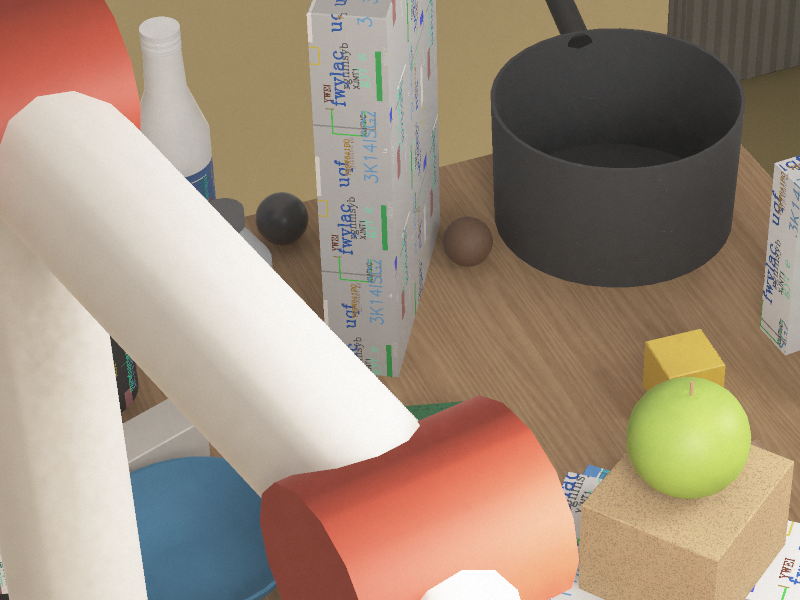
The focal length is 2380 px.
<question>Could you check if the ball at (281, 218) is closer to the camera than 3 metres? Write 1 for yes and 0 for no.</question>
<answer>1</answer>
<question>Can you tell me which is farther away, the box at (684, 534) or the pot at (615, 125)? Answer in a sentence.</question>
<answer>The pot is farther.</answer>
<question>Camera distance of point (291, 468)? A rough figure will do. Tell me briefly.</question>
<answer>Maybe 1.0 metres.</answer>
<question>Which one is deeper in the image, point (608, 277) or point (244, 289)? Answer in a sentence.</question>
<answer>Point (608, 277) is further away.</answer>
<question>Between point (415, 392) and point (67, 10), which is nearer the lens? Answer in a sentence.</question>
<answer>That's point (67, 10).</answer>
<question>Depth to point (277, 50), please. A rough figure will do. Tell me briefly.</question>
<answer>3.5 metres from the camera.</answer>
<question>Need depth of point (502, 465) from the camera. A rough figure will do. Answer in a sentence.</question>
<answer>It's about 1.0 metres away.</answer>
